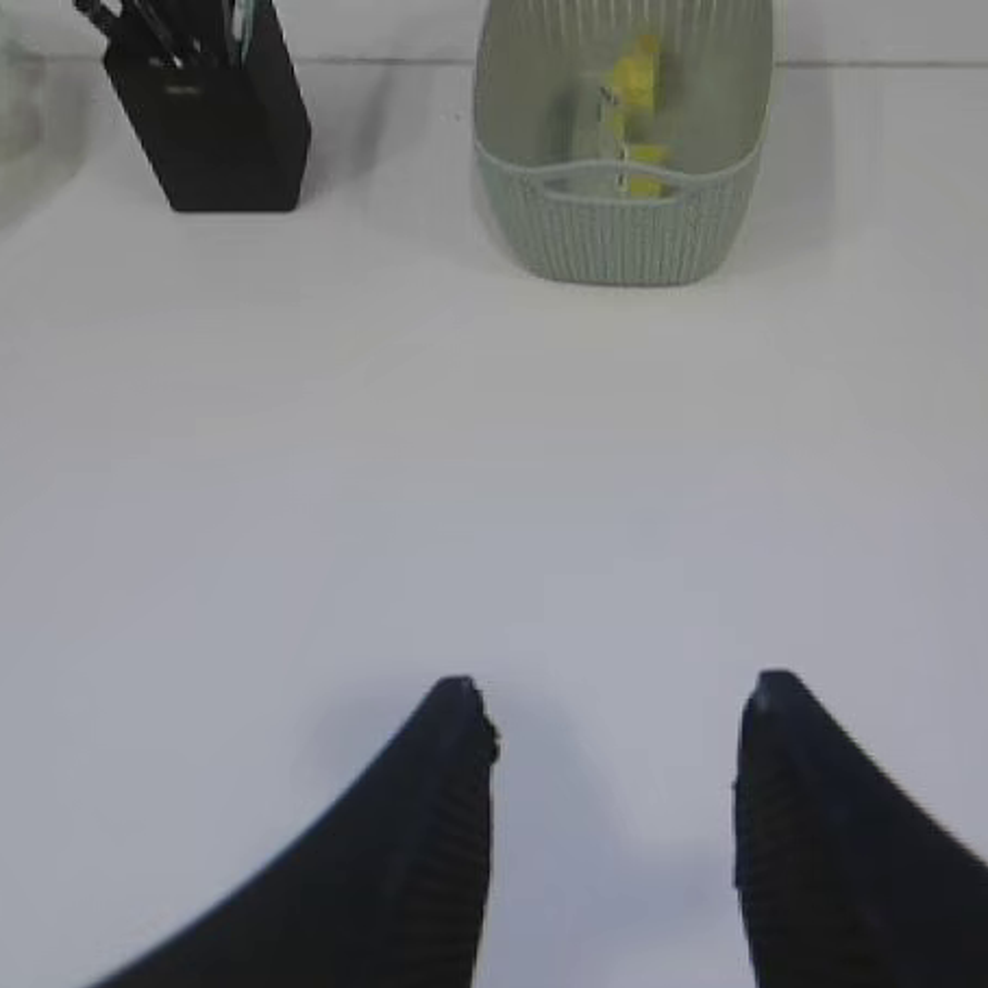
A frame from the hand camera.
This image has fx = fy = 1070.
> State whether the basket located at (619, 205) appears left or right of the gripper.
right
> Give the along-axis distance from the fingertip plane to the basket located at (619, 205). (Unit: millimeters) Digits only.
440
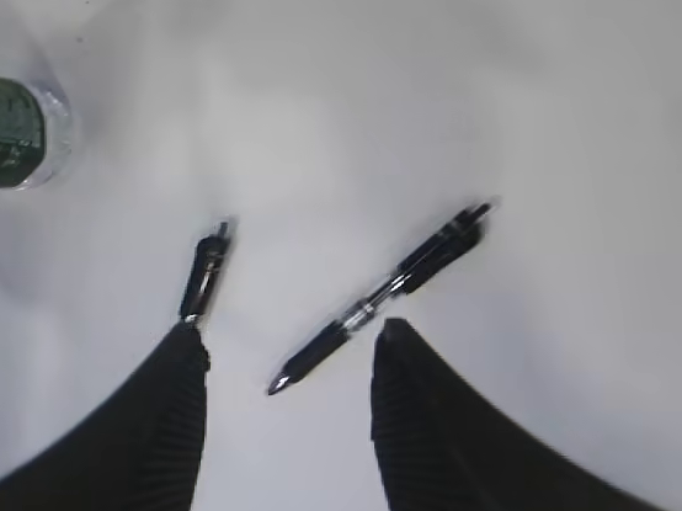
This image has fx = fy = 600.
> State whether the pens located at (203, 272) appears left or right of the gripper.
left
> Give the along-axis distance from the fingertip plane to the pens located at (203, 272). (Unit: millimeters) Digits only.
175
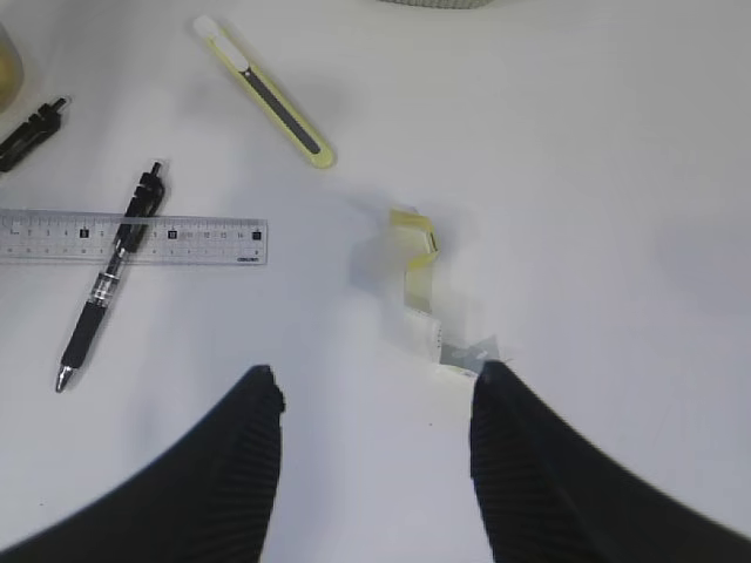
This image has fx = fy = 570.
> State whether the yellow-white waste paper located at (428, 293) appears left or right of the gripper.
right
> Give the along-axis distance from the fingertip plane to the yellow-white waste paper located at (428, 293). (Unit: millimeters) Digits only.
215
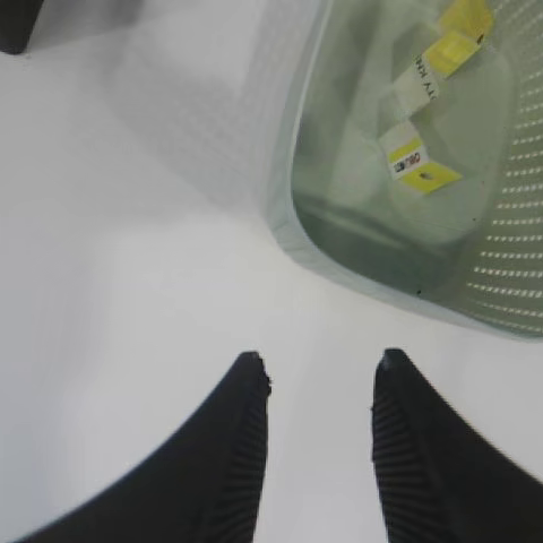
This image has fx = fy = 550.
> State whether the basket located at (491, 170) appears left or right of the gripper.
right
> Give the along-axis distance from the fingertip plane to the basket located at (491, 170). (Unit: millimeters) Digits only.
211
